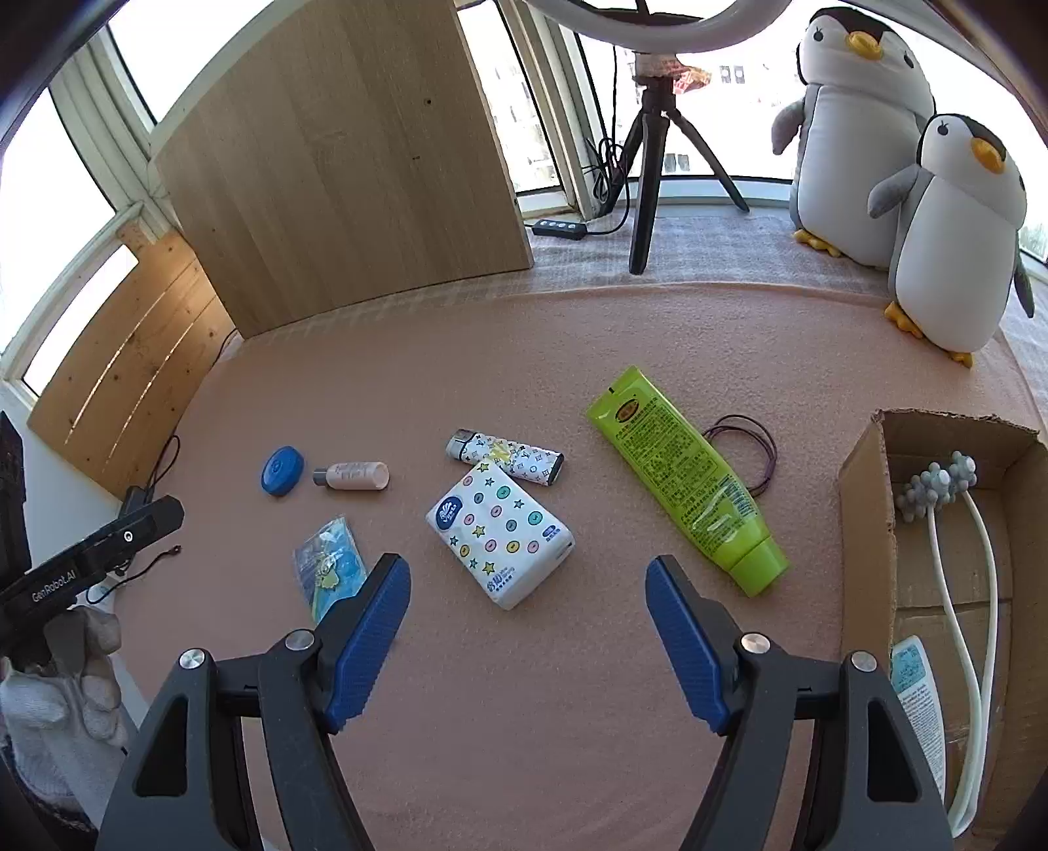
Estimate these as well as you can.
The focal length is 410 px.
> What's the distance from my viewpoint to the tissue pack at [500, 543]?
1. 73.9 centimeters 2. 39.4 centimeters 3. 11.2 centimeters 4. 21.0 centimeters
4
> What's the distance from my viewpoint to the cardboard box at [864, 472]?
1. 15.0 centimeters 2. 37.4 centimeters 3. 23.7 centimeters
1
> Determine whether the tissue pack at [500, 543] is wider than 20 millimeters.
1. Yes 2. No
1
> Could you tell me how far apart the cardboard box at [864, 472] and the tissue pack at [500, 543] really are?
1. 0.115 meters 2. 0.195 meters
2
